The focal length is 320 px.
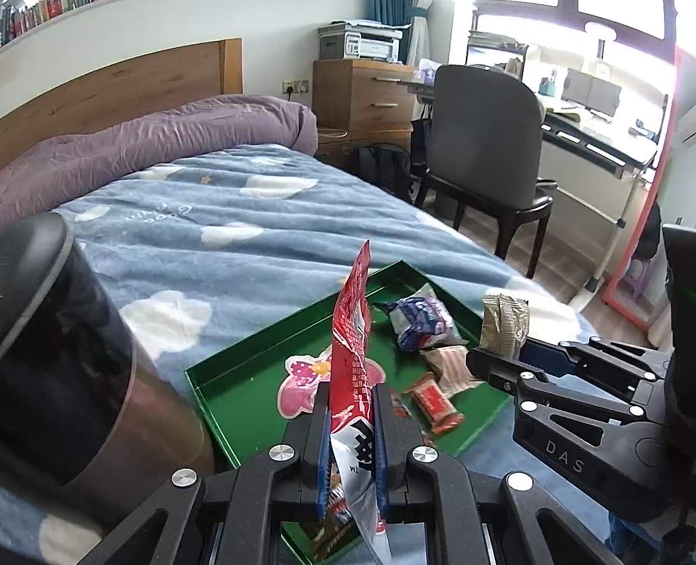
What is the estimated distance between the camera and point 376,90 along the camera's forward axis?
1.509 meters

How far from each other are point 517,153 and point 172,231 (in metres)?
0.923

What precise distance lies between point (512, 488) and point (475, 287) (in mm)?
391

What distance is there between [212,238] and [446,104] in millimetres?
852

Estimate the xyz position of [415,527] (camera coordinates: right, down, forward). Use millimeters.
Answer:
(54, 193, 193)

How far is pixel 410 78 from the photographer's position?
1.562 meters

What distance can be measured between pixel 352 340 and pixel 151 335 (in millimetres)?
324

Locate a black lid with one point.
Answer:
(0, 285)

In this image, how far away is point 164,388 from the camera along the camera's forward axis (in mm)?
176

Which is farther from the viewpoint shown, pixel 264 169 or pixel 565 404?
pixel 264 169

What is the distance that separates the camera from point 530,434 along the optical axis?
101mm

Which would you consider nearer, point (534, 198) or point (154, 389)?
point (154, 389)

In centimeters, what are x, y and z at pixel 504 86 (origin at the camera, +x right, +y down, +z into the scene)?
(44.3, -57.5, 70.2)

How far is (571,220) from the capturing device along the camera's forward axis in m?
1.322

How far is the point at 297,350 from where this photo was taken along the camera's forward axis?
0.336 metres

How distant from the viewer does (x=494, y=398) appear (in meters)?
0.291

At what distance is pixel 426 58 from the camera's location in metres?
1.648

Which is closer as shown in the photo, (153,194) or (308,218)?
(308,218)
